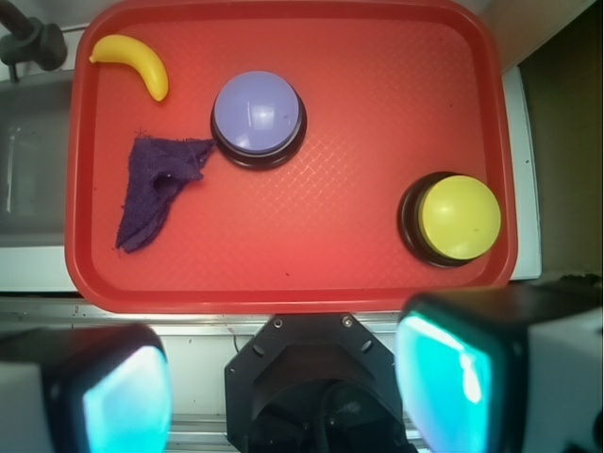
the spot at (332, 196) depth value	11.4 in.
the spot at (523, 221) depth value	11.7 in.
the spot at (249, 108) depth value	10.1 in.
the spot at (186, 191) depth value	11.2 in.
